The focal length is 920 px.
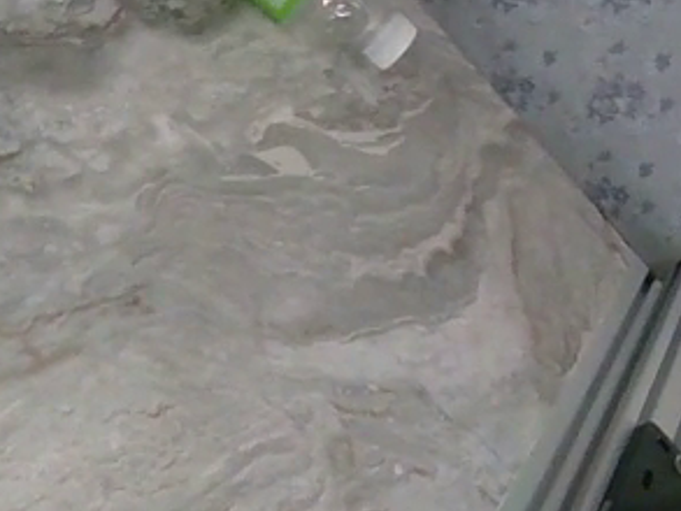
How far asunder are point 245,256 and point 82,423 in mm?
121

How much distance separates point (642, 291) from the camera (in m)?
0.640

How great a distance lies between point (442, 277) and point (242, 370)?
15.5cm

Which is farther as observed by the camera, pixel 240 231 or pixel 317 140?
pixel 317 140

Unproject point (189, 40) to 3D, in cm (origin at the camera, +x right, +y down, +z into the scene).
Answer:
(-8.0, -11.4, 48.6)

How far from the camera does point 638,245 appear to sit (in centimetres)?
73.4

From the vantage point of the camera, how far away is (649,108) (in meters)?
0.681

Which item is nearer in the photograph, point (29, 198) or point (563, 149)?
point (29, 198)

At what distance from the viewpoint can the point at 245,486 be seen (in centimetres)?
37.0

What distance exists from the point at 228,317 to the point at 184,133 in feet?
0.328

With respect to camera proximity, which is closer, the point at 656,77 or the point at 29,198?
the point at 29,198

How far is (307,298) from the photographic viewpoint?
1.454 feet

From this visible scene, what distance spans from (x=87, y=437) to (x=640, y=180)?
1.674ft

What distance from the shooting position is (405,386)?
451 millimetres

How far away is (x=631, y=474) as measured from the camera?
0.501 metres

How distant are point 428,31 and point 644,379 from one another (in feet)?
0.923

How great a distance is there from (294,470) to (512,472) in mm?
135

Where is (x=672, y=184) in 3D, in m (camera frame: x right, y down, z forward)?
(0.259, -0.055, 0.698)

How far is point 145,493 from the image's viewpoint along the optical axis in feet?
1.127

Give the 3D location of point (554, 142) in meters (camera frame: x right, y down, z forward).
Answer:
(0.173, -0.091, 0.731)

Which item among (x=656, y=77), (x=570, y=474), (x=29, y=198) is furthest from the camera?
(x=656, y=77)

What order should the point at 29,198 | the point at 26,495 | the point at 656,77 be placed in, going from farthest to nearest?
the point at 656,77, the point at 29,198, the point at 26,495

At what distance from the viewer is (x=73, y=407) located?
34.4 centimetres
